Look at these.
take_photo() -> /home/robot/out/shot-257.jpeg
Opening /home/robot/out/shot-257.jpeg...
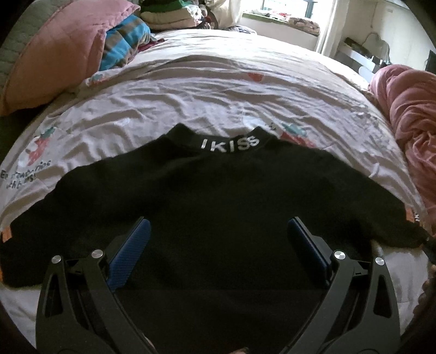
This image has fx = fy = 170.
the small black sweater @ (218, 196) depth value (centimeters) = 19.7
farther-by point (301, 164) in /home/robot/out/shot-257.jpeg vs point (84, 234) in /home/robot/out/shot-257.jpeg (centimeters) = 9.5
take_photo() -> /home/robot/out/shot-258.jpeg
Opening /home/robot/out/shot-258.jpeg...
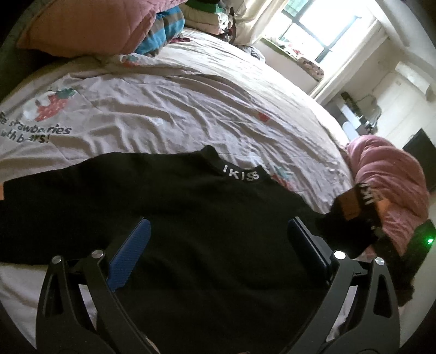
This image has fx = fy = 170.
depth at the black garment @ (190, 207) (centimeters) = 25.3
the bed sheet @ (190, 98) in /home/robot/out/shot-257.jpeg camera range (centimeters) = 32.4
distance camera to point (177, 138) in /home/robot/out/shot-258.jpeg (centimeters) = 32.1
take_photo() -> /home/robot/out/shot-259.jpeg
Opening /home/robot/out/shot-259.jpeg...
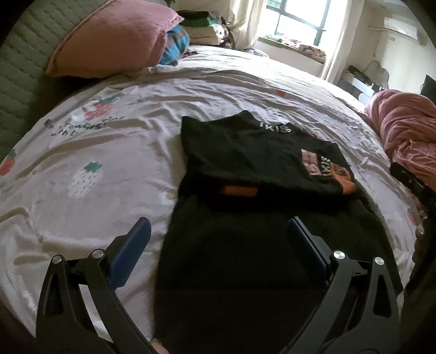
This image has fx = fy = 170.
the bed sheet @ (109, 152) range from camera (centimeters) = 25.0
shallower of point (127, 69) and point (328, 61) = point (127, 69)
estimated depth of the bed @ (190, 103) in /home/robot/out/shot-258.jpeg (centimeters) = 39.7
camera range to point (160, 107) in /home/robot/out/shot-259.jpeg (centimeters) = 34.7
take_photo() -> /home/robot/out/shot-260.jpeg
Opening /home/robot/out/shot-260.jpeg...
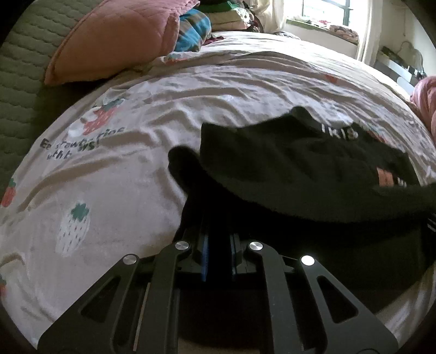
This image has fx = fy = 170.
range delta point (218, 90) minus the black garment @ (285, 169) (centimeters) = 12.2
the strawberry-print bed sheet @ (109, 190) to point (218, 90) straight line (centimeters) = 24.8
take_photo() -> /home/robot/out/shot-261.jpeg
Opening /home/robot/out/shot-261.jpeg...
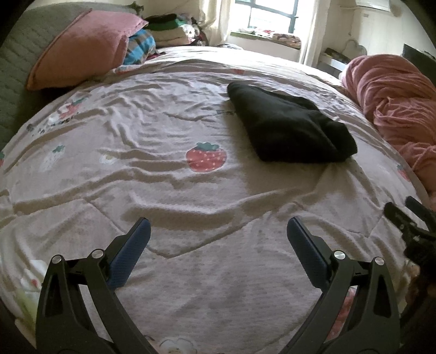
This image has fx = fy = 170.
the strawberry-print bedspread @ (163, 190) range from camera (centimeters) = 18.3
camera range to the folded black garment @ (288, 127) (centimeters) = 20.9
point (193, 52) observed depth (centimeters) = 98.6
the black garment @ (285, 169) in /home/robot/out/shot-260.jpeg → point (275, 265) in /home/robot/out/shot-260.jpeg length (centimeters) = 12.0
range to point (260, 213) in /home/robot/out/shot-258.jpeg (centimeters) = 30.9
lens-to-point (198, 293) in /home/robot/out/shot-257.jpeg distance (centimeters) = 13.3
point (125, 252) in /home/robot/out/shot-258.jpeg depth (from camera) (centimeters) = 7.4
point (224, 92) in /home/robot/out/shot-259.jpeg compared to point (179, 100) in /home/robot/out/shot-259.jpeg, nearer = point (179, 100) in /home/robot/out/shot-259.jpeg
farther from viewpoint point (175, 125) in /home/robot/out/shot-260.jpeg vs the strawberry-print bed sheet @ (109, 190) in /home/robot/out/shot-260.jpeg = point (175, 125) in /home/robot/out/shot-260.jpeg
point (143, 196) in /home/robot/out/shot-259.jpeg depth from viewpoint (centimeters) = 21.1
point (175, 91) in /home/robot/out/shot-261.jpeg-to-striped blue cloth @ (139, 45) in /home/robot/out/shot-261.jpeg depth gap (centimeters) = 16.0
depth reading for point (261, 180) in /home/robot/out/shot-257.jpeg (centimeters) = 21.9
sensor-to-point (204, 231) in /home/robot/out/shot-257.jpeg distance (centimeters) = 16.9
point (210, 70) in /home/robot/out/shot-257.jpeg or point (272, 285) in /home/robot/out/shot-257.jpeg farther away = point (210, 70) in /home/robot/out/shot-257.jpeg
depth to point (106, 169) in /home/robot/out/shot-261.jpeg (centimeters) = 19.6
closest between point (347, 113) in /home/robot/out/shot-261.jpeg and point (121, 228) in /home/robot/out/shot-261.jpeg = point (121, 228) in /home/robot/out/shot-261.jpeg
